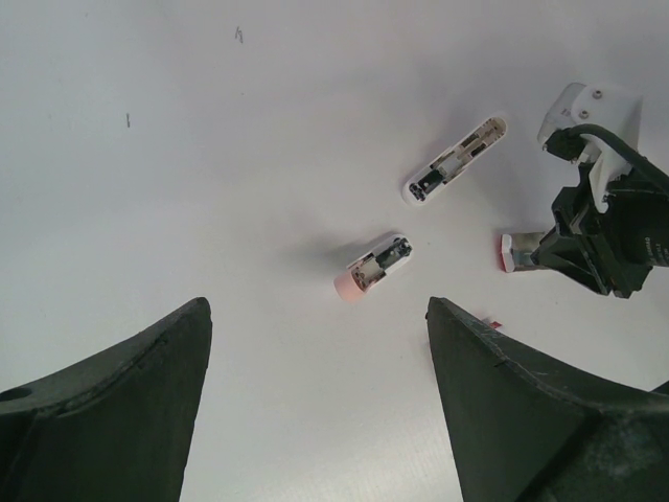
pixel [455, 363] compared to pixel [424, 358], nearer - Pixel [455, 363].
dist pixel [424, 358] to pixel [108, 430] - 352 mm.
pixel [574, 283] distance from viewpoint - 449 mm.
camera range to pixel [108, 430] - 76 mm.
